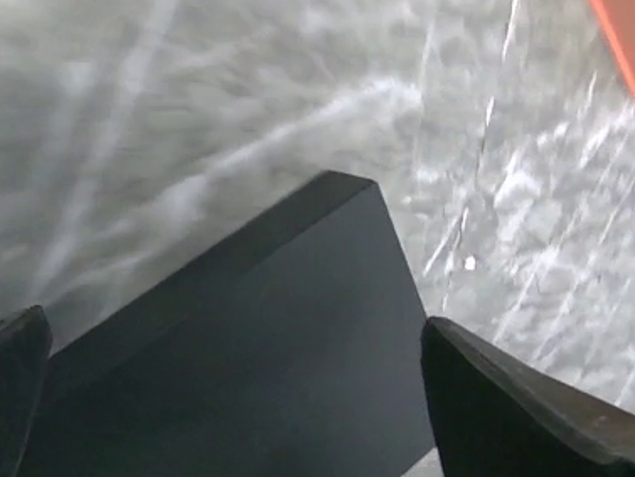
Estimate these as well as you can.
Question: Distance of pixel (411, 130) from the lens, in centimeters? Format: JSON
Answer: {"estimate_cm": 22.7}

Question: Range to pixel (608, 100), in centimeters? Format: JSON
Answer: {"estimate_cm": 28.2}

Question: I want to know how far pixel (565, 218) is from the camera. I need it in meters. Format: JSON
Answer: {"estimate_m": 0.283}

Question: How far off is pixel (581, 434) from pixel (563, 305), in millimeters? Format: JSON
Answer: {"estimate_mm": 224}

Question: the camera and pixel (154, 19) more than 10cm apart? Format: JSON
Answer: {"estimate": true}

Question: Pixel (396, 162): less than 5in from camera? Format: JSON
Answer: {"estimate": false}

